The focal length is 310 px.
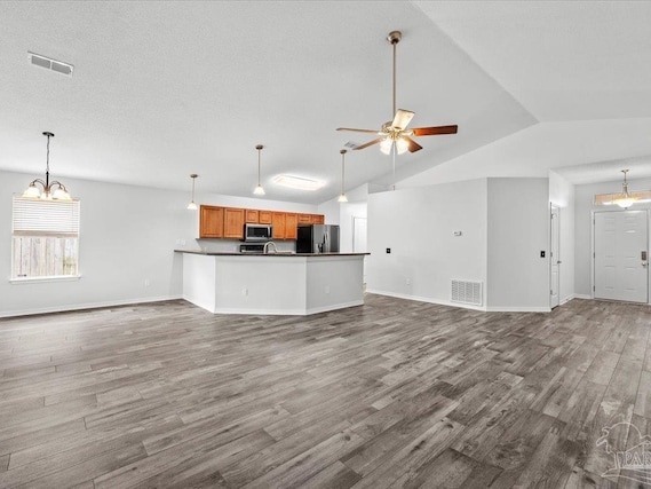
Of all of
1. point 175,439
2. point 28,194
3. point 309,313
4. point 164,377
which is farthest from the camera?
point 309,313

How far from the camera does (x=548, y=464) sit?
1713 millimetres

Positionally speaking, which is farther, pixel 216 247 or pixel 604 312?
pixel 216 247

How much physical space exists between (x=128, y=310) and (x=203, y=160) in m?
3.07

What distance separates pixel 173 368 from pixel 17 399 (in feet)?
3.62

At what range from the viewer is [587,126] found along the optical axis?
4.66 m

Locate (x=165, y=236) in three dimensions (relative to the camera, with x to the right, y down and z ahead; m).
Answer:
(-3.50, -0.18, 6.96)

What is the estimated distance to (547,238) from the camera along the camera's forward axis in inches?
217

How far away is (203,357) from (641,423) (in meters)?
3.81

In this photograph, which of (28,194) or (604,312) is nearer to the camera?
(28,194)

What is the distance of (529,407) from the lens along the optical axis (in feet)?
7.63

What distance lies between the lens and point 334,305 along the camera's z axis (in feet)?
19.1

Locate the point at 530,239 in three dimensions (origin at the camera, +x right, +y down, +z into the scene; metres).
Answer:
(3.83, -0.09, 5.58)

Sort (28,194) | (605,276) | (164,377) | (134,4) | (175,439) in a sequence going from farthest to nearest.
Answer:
(605,276) > (28,194) > (164,377) > (134,4) > (175,439)

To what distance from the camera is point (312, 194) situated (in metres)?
8.29

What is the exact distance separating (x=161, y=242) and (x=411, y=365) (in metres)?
5.97

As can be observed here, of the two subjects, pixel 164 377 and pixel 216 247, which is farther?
pixel 216 247

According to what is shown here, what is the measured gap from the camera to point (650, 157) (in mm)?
4782

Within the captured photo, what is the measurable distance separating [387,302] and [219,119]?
15.1ft

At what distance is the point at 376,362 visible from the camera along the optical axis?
10.7 feet

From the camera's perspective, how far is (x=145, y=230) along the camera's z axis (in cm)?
672

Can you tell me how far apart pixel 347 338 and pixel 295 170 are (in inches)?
150

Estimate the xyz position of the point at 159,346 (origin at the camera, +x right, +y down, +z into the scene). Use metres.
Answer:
(-1.99, 1.23, 3.82)
